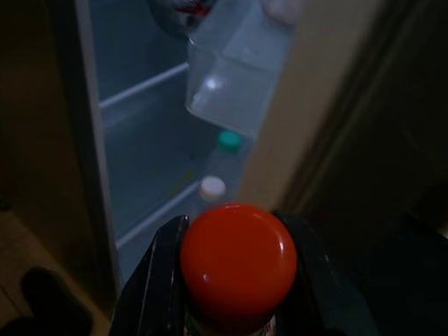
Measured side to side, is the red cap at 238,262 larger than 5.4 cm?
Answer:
No
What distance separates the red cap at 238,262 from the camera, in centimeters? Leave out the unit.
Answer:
7.4
